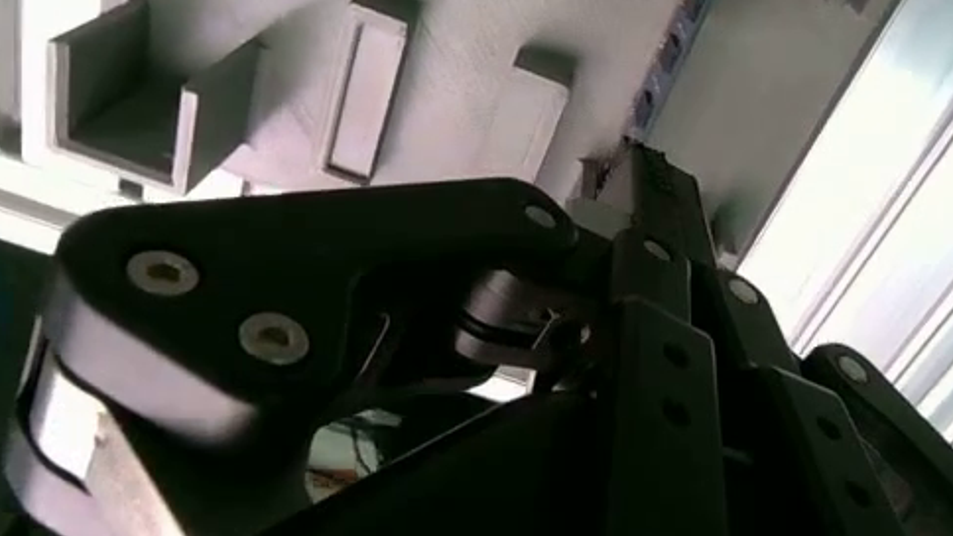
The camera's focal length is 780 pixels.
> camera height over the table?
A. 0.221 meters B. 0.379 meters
A. 0.221 meters
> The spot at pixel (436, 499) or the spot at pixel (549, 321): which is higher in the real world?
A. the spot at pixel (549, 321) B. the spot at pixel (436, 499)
B. the spot at pixel (436, 499)
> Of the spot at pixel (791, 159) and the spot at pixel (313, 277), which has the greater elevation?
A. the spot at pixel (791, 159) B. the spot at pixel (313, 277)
B. the spot at pixel (313, 277)
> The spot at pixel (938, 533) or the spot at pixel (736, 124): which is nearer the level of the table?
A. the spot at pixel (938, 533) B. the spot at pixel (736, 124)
B. the spot at pixel (736, 124)
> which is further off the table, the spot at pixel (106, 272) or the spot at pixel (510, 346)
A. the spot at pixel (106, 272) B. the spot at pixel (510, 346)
A. the spot at pixel (106, 272)
